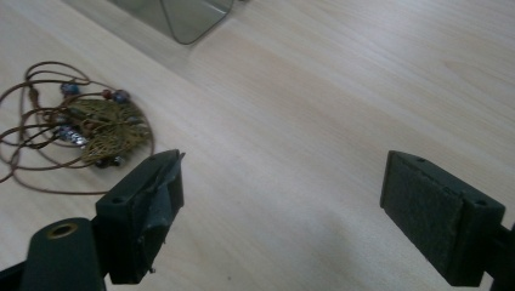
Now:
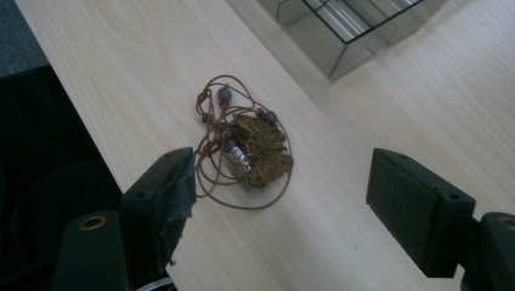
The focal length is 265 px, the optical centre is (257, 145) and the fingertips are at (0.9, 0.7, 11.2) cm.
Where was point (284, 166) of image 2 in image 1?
[137, 138]
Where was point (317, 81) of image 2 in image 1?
[175, 51]
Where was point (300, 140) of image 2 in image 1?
[162, 111]
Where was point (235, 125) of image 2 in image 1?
[66, 109]
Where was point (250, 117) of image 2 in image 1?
[93, 99]
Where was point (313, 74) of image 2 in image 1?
[169, 46]
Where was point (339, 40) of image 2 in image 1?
out of view
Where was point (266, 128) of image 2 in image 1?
[112, 106]
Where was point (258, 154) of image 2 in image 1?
[95, 131]
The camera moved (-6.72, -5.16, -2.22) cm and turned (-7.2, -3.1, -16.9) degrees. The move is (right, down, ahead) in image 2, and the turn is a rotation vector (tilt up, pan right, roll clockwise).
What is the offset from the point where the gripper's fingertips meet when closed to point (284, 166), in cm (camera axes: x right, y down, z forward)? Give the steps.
In image 1: (137, 138)
Lens distortion: small
Corrected for the turn = (137, 138) rotated by (7.2, 3.1, 16.9) degrees = (164, 73)
Shift in x = 164 − 284 = -120 px
Pixels from centre = 164 − 257 = -93 px
Depth = (focal length × move right − pixels from centre × move ahead) / shift = (265 × (-6.72) − (-93) × (-2.22)) / (-120) = (-1780.8 − 206.46) / (-120) = -1987.26 / (-120) = 16.6 cm
Right of the camera = (x − centre x) × depth / focal length = (284 − 257) × 16.6 / 265 = 1.7 cm
Down from the camera = (y − centre y) × depth / focal length = (166 − 145) × 16.6 / 265 = 1.3 cm
From the fingertips = (right, down, depth) − fingertips = (1.7, 1.3, 16.6) − (0.9, 0.7, 11.2) = (0.8, 0.6, 5.4) cm
Between the fingers? no
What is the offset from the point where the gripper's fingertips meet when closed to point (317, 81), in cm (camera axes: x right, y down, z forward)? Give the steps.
In image 1: (175, 51)
Lens distortion: small
Corrected for the turn = (175, 51) rotated by (7.2, 3.1, 16.9) degrees = (223, -6)
Shift in x = 223 − 317 = -94 px
Pixels from centre = 223 − 257 = -34 px
Depth = (focal length × move right − pixels from centre × move ahead) / shift = (265 × (-6.72) − (-34) × (-2.22)) / (-94) = (-1780.8 − 75.48) / (-94) = -1856.28 / (-94) = 19.7 cm
Right of the camera = (x − centre x) × depth / focal length = (317 − 257) × 19.7 / 265 = 4.5 cm
Down from the camera = (y − centre y) × depth / focal length = (81 − 145) × 19.7 / 265 = -4.8 cm
From the fingertips = (right, down, depth) − fingertips = (4.5, -4.8, 19.7) − (0.9, 0.7, 11.2) = (3.6, -5.5, 8.5) cm
Between the fingers? no
